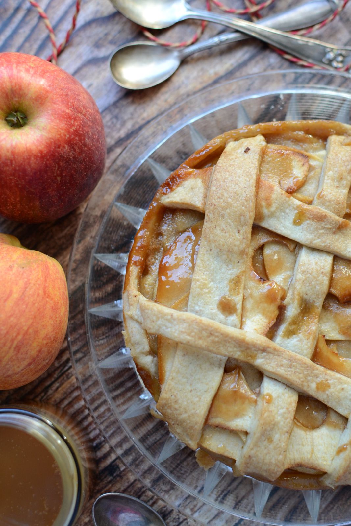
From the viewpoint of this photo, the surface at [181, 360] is 32.7 cm away.
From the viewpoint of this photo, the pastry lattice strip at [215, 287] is 32.7 cm away.
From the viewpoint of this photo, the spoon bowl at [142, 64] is 40.8 cm away.
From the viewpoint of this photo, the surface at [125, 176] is 39.0 cm away.
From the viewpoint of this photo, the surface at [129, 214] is 39.2 cm away.
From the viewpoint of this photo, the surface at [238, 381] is 32.8 cm away.
